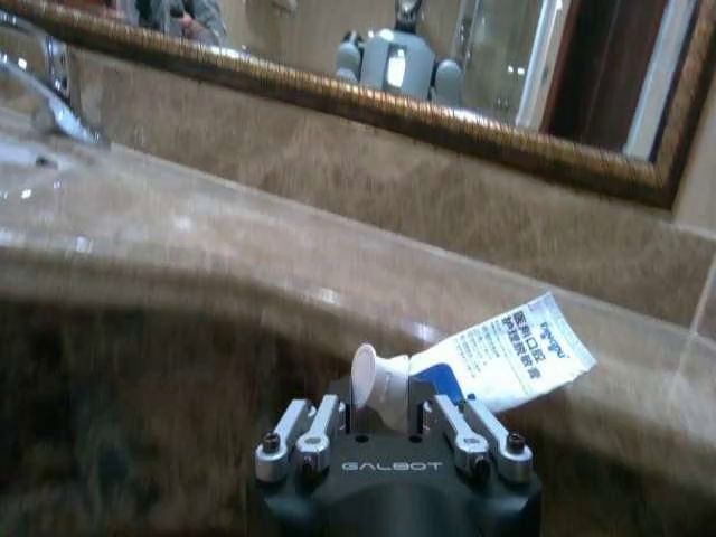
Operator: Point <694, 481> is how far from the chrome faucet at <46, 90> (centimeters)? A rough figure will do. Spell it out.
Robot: ninety-three centimetres
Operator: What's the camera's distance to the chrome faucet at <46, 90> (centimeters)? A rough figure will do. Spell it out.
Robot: sixty-one centimetres
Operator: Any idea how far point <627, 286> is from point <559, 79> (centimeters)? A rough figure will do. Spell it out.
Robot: ninety-three centimetres
